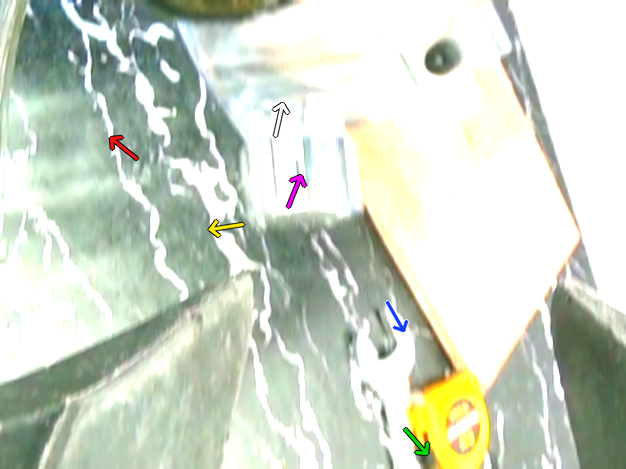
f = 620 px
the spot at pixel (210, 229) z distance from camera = 33.4 centimeters
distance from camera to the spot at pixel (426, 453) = 39.2 centimeters
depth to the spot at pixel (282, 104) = 17.7 centimeters
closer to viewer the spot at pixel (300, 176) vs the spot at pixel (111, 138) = The spot at pixel (300, 176)
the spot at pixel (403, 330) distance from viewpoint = 40.5 centimeters
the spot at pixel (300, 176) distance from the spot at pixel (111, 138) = 16.6 centimeters
